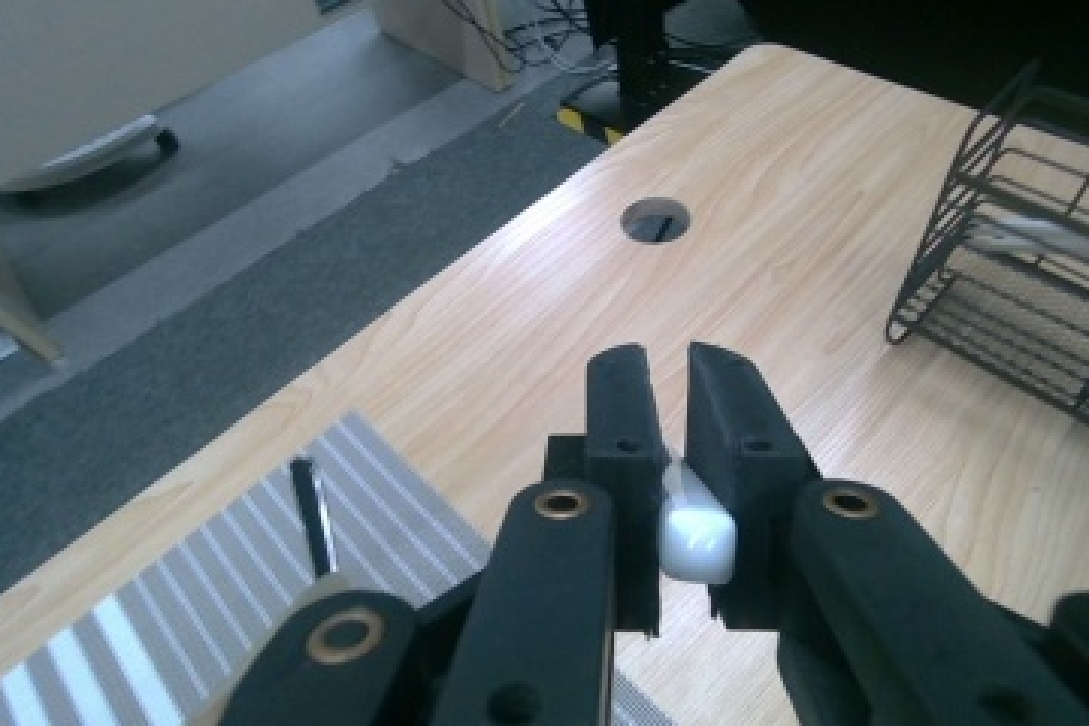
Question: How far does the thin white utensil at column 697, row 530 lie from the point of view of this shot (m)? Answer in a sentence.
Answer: The thin white utensil at column 697, row 530 has a depth from the camera of 0.078 m.

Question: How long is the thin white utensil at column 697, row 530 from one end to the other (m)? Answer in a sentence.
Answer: Based on the photo, the length of the thin white utensil at column 697, row 530 is estimated at 0.013 m.

